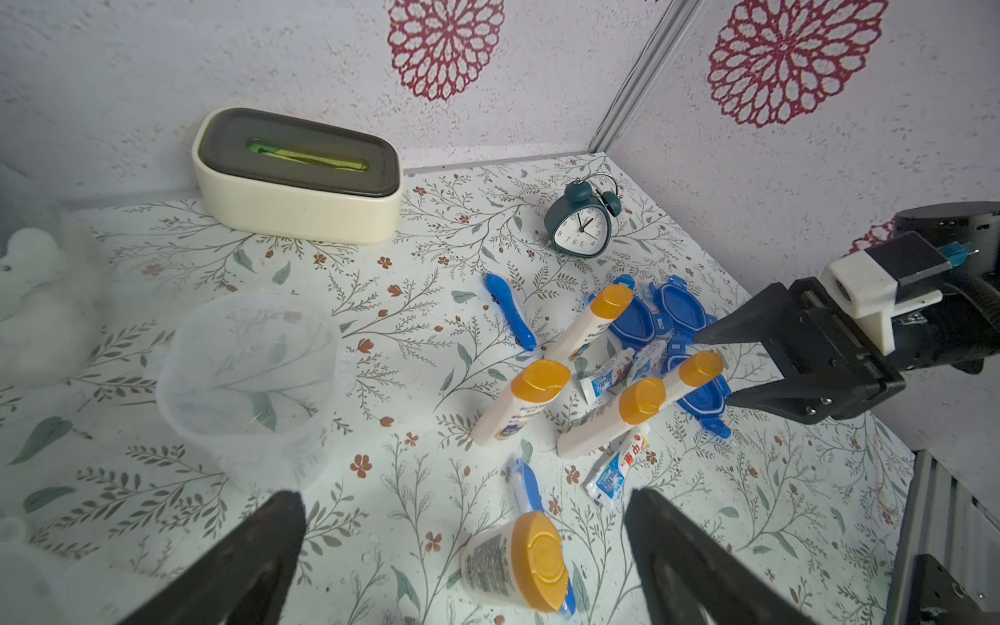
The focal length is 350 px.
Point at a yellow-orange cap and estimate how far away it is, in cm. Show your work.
Position in the image: (536, 543)
Edge pixels: (512, 568), (562, 558)
Apparent span = √((562 − 512)² + (568 − 558)²) = 51 px
Real span ≈ 2.7 cm
Depth = focal length × real span / apparent span = 350 × 2.7 / 51 = 18.5 cm
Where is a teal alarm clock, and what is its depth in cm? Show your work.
Position in the image: (578, 217)
Edge pixels: (555, 202), (611, 223)
Apparent span = √((611 − 555)² + (223 − 202)²) = 60 px
Real span ≈ 8.3 cm
Depth = focal length × real span / apparent span = 350 × 8.3 / 60 = 48.4 cm
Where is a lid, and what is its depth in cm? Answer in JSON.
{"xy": [262, 146], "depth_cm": 34.4}
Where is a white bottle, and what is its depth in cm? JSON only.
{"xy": [536, 387], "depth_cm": 24.0}
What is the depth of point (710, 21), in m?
0.605
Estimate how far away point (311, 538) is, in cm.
24.6
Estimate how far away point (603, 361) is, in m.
0.428
